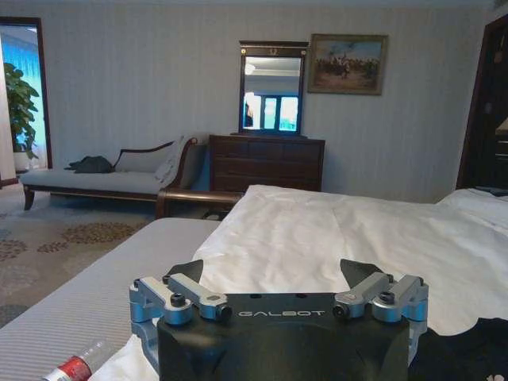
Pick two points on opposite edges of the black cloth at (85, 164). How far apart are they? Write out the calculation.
Real span ~ 47.3 cm
Edge pixels: (69, 164), (111, 164)
Apparent span = 111 - 69 = 42 px
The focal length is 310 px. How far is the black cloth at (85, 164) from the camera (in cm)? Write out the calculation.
Distance from the camera = focal length * real span / apparent span = 310 * 47.3 / 42 = 349.1 cm
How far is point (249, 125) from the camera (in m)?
3.483
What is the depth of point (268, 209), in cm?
127.3
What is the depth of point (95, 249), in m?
2.324
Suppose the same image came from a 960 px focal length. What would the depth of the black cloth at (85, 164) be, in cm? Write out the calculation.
Distance from the camera = focal length * real span / apparent span = 960 * 47.3 / 42 = 1081.1 cm
